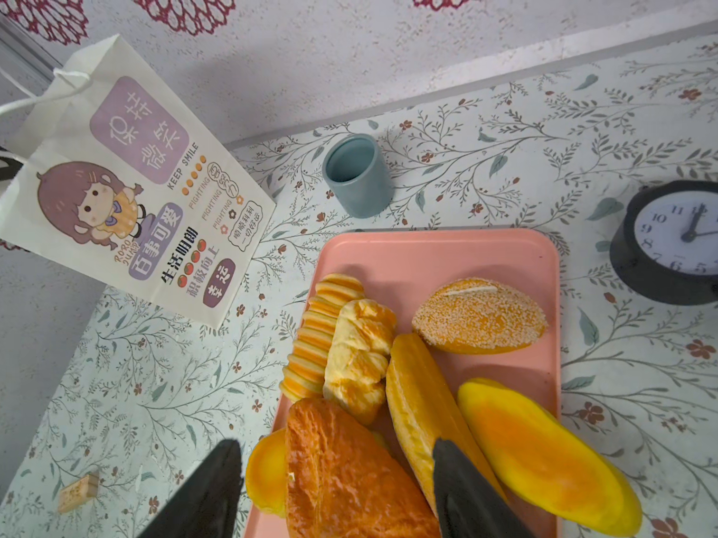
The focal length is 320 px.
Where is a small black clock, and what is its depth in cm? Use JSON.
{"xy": [699, 236], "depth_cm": 24.9}
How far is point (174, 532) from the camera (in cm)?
6.2
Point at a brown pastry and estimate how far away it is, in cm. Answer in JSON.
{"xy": [360, 518], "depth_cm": 22.3}
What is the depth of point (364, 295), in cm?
37.0
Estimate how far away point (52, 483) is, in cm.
49.6
